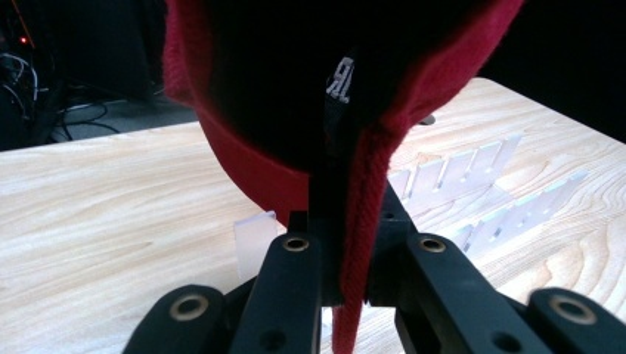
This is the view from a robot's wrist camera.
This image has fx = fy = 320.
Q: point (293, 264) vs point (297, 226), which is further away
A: point (297, 226)
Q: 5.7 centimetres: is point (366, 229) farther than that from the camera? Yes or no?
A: yes
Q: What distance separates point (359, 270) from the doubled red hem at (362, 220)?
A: around 1.3 centimetres
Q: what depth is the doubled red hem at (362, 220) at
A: around 7.2 centimetres
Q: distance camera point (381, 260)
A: around 7.9 centimetres
